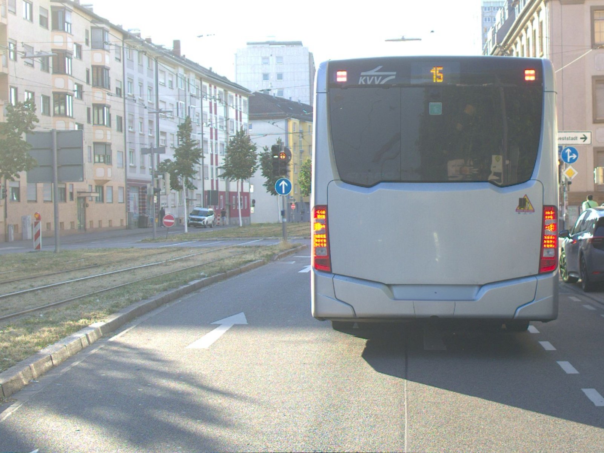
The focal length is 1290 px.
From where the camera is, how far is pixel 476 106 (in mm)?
12870

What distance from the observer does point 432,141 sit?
509 inches

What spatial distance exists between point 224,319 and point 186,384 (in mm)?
6698

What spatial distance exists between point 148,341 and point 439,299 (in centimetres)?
396

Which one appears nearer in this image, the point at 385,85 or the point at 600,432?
the point at 600,432

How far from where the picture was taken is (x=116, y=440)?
8584 mm

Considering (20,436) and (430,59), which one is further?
(430,59)

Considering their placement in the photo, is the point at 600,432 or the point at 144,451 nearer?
the point at 144,451

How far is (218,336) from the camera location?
51.5 feet

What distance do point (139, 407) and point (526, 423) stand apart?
9.89ft

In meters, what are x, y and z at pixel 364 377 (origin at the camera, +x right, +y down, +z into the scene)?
(0.58, 1.40, 12.03)

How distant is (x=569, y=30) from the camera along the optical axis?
61.4 m

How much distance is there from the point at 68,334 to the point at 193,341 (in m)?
1.47

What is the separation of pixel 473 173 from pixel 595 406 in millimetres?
3400

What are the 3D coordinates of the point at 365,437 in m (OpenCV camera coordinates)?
(0.43, 1.43, 8.84)

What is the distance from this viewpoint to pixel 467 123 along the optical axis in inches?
505

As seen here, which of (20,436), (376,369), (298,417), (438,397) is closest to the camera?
(20,436)

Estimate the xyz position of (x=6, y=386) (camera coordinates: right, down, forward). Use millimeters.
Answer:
(-2381, 1280, 10456)

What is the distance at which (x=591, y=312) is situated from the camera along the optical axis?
19.4 m

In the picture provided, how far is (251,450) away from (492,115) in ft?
18.3

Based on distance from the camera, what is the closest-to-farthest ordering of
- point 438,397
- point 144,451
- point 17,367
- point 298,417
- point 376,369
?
point 144,451
point 298,417
point 438,397
point 17,367
point 376,369

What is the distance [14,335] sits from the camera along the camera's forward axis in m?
15.0

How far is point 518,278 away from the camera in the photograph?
1281cm
